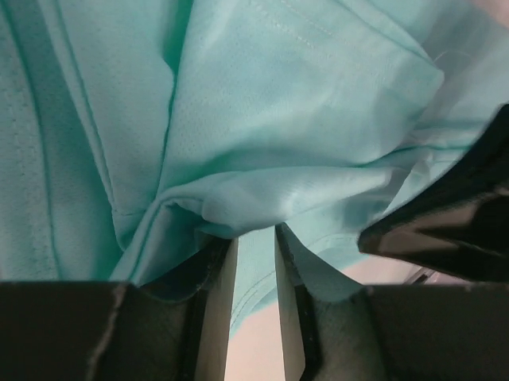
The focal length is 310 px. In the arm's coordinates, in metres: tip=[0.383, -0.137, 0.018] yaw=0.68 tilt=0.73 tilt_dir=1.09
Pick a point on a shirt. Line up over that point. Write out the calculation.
Shirt: pixel (302, 119)
Spot straight below the gripper: (249, 222)
Gap right in the picture ~ 0.029 m
Gap up in the picture ~ 0.046 m
Picture right, in the arm's axes = (cos(yaw), sin(yaw)) = (cos(0.68), sin(0.68)) = (0.778, 0.629)
Picture up, in the arm's axes = (-sin(yaw), cos(yaw)) = (-0.629, 0.778)
Move = gap right * picture right + gap up * picture up = 0.029 * (0.778, 0.629) + 0.046 * (-0.629, 0.778) = (-0.006, 0.054) m
Goal = tip + move = (0.383, -0.137) + (-0.006, 0.054) = (0.377, -0.083) m
Distance to move = sqrt((-0.006)**2 + 0.054**2) = 0.054 m
Already lined up (within 0.02 m)? 0.054 >= 0.02, so no
